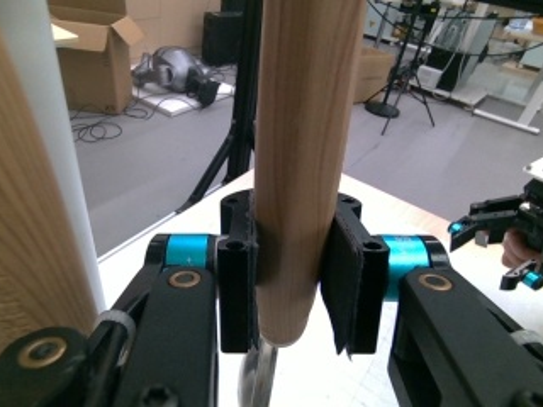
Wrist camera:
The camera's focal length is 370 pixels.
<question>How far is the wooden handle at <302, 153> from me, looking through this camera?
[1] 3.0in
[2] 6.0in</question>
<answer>1</answer>
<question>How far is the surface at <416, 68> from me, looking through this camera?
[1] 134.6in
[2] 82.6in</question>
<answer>1</answer>
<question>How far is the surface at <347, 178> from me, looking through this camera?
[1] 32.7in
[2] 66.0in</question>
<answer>1</answer>
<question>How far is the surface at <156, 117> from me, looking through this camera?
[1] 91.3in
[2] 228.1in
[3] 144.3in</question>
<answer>1</answer>
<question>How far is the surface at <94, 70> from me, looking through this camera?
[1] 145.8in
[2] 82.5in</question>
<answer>2</answer>
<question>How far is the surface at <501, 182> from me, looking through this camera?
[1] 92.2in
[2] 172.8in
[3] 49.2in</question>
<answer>1</answer>
